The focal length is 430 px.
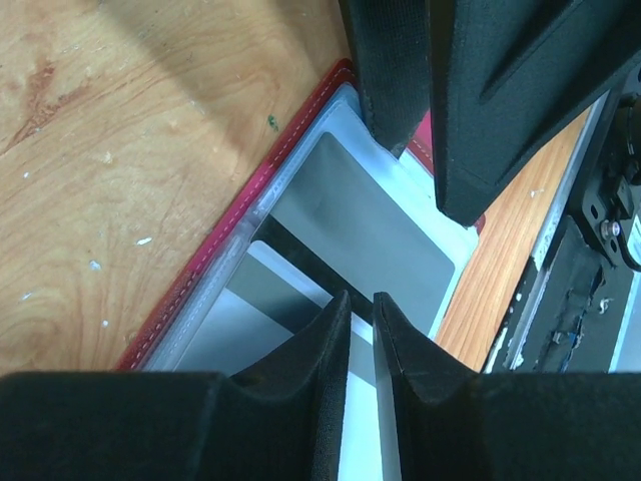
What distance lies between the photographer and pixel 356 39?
0.481 feet

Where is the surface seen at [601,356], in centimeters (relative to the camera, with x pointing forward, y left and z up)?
(27.4, -19.0, -7.8)

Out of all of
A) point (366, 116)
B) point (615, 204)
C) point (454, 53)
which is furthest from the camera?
point (615, 204)

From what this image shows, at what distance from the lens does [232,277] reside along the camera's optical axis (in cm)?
13.6

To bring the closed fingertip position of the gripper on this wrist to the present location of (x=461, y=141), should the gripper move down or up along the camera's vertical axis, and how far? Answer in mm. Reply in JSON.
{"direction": "up", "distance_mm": 45}

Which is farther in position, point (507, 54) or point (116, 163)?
point (116, 163)

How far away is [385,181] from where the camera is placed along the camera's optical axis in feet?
0.563

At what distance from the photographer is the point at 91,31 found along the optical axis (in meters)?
0.126

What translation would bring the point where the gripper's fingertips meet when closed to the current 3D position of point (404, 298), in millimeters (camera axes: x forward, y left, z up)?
(25, -21, -3)

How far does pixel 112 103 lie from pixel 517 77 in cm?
11.0

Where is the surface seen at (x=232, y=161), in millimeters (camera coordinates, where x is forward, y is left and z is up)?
(147, 29, 26)

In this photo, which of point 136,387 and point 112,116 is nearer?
point 136,387

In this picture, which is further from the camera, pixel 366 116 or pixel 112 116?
pixel 366 116

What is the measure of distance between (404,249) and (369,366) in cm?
4.9

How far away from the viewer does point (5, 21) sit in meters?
0.117

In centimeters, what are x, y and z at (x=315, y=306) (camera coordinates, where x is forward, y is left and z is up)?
(14.7, 0.1, -2.2)

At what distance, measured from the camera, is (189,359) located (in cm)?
12.6

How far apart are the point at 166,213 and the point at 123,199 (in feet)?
0.040

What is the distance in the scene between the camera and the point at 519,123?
110mm

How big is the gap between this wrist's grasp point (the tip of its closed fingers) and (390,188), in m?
0.050

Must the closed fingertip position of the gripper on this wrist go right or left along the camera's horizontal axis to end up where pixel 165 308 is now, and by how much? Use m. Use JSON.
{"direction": "left", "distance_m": 0.059}

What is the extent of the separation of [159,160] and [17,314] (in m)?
0.054

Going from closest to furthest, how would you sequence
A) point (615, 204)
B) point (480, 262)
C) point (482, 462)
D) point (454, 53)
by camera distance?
point (482, 462)
point (454, 53)
point (480, 262)
point (615, 204)

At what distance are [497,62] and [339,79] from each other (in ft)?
0.264

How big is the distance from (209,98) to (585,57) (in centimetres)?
11.0

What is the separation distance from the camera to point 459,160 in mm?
111

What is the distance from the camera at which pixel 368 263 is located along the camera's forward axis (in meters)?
0.165
